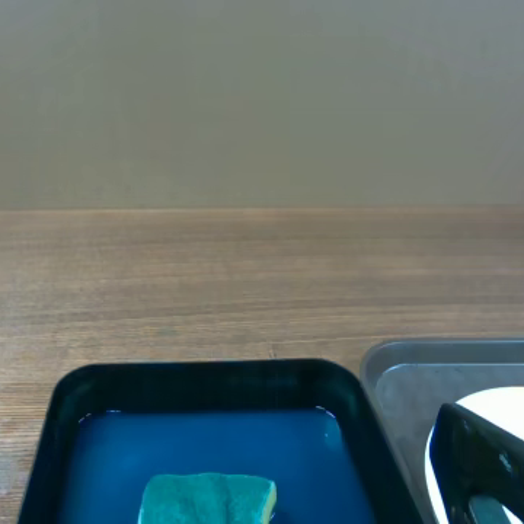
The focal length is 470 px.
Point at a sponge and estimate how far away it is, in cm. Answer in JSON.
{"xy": [207, 497], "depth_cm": 23.1}
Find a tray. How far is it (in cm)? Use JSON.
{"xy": [421, 373], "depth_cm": 34.9}
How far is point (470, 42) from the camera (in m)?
0.524
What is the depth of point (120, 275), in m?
0.474
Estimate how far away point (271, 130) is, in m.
0.567
